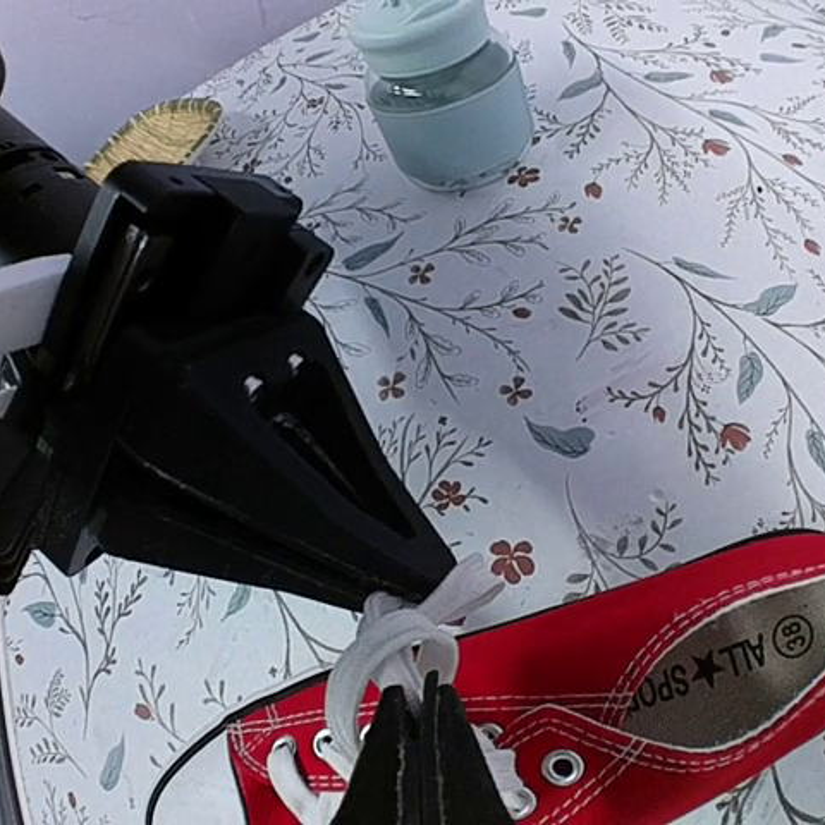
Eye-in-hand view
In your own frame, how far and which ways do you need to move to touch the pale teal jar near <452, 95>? right: 0.018 m / up: 0.114 m / forward: 0.220 m
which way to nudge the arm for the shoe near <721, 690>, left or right right
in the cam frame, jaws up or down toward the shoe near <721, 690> down
